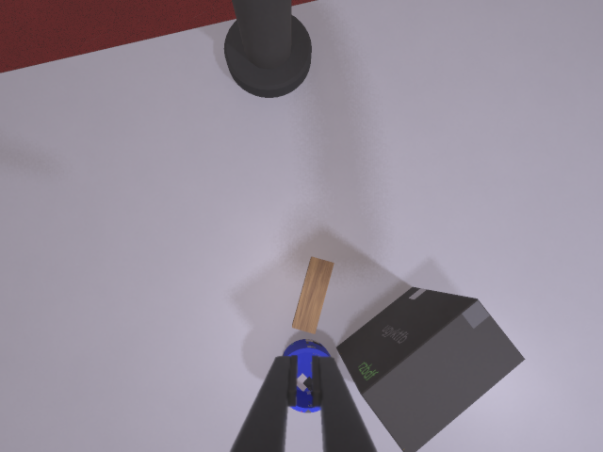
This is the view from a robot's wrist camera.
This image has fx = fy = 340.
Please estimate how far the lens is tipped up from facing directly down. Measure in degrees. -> 7
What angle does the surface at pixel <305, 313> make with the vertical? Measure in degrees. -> 90
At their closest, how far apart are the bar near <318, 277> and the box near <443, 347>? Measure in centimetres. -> 2.6
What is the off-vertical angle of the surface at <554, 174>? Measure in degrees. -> 90
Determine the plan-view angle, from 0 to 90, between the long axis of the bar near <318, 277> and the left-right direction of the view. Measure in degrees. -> 74
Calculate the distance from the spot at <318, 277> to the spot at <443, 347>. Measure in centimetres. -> 13.6
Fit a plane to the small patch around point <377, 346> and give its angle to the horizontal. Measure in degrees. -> 90
